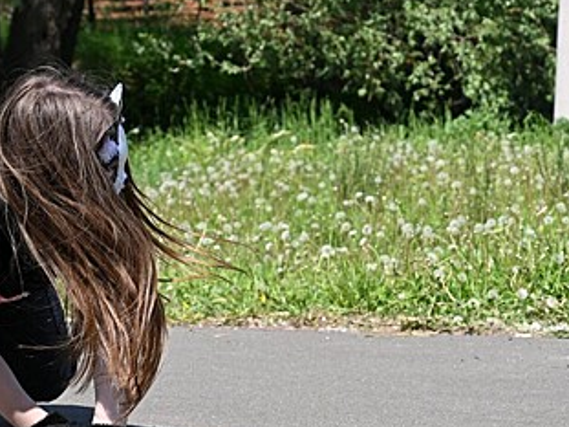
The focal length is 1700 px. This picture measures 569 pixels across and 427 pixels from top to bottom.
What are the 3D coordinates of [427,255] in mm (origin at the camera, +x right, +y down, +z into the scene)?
(742, 219, 8836)

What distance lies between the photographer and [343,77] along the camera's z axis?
17708 mm

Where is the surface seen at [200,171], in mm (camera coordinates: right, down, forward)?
(-643, -322, 13110)

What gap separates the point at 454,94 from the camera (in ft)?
59.0

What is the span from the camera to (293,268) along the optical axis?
29.8 feet

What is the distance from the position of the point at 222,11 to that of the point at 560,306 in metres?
10.1

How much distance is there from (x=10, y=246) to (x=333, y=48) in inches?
491

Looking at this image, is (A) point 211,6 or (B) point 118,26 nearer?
(A) point 211,6

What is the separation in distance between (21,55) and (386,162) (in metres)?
8.59

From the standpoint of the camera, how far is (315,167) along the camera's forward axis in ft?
39.8

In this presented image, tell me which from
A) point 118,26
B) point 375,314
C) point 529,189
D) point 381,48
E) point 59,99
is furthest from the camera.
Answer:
point 118,26

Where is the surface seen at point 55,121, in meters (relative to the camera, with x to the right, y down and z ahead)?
(-0.67, -0.27, 5.07)

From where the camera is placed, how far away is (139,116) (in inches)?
778

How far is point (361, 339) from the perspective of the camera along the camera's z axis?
8016mm

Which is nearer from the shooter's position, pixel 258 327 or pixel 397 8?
pixel 258 327

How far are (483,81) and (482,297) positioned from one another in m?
8.82

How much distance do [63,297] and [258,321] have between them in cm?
292

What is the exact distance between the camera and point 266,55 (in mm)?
17839

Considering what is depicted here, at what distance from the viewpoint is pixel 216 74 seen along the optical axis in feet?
67.1

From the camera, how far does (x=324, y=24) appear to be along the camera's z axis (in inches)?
692

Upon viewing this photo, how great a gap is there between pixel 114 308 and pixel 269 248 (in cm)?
424

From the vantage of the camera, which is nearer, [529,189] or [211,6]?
[529,189]

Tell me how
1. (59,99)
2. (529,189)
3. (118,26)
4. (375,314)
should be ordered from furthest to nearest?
(118,26) → (529,189) → (375,314) → (59,99)
